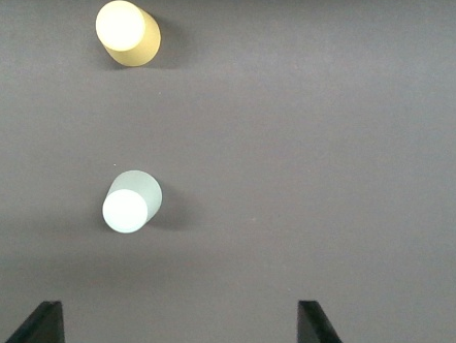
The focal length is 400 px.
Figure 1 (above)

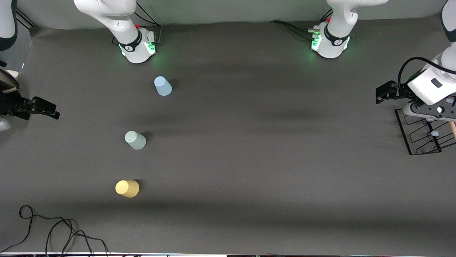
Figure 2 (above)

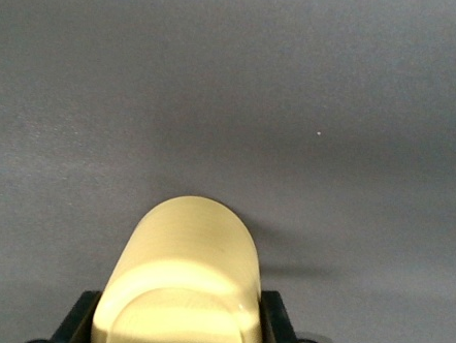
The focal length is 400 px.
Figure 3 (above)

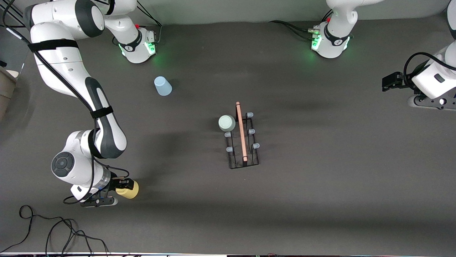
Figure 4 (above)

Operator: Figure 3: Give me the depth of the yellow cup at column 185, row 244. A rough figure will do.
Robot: The camera is 14 centimeters from the yellow cup at column 185, row 244.
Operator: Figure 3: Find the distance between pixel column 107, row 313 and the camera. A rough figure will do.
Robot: 13 centimeters, roughly.
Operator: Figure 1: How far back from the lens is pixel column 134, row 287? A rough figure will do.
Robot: Depth: 59 centimeters.
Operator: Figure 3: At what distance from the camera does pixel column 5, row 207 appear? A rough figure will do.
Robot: Somewhere near 21 centimeters.
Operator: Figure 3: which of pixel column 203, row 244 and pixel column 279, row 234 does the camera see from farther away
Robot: Pixel column 279, row 234 is further.
